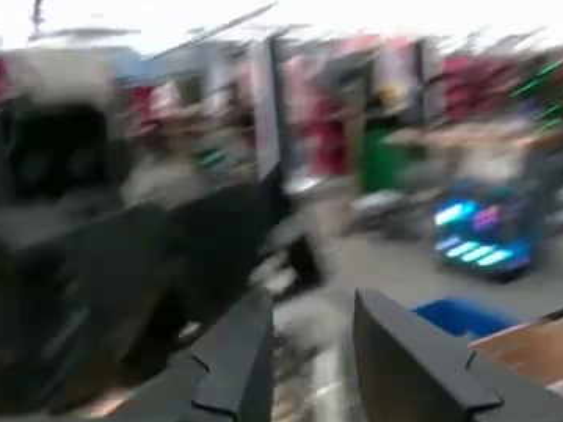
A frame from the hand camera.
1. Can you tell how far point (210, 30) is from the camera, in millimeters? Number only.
5191
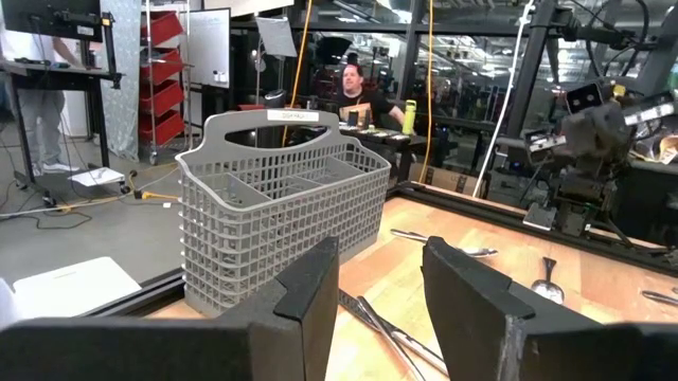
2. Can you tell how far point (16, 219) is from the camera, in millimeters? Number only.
2215
